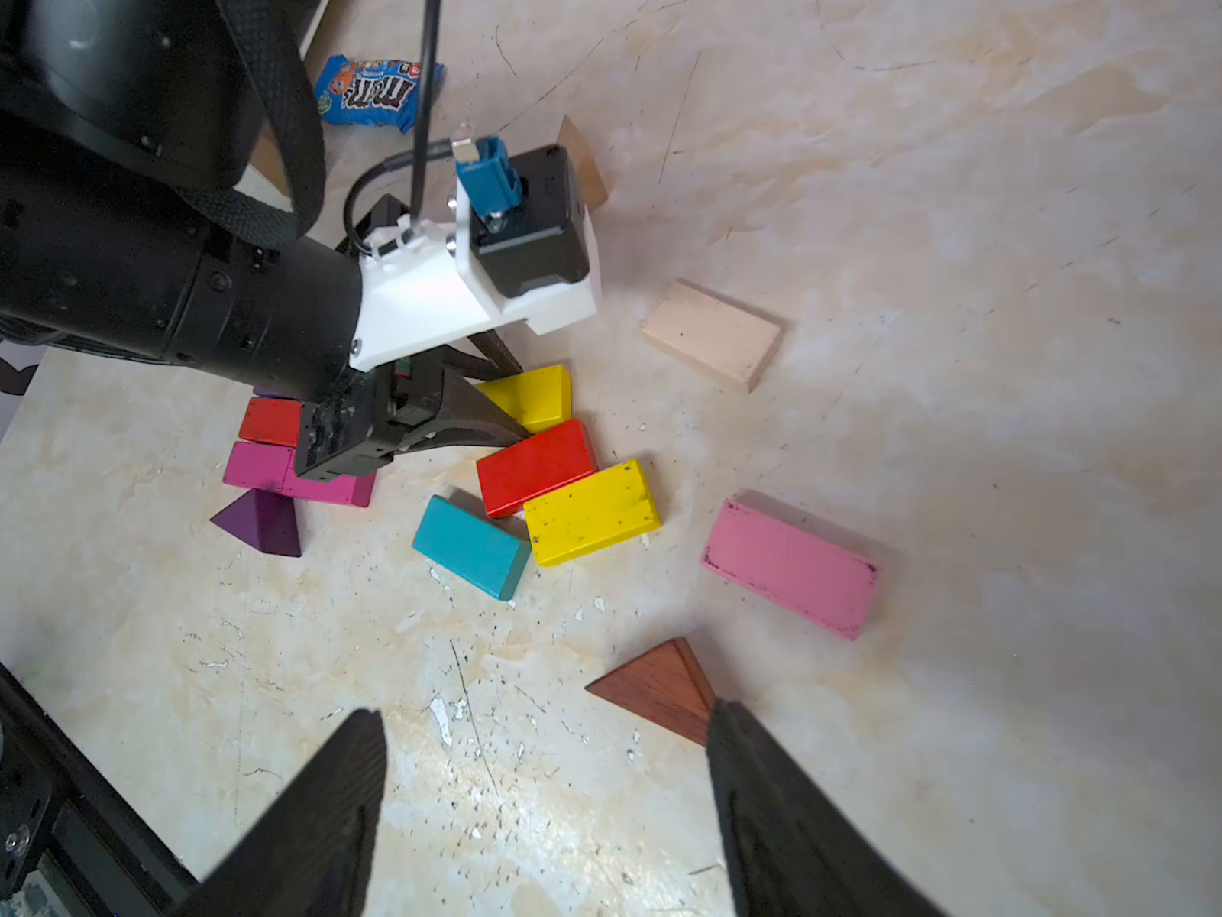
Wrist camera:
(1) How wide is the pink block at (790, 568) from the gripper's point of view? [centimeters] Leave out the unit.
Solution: 3.0
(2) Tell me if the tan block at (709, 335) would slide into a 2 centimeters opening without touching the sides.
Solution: no
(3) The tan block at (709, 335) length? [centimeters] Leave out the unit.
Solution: 6.2
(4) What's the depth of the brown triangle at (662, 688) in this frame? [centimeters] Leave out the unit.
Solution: 20.0
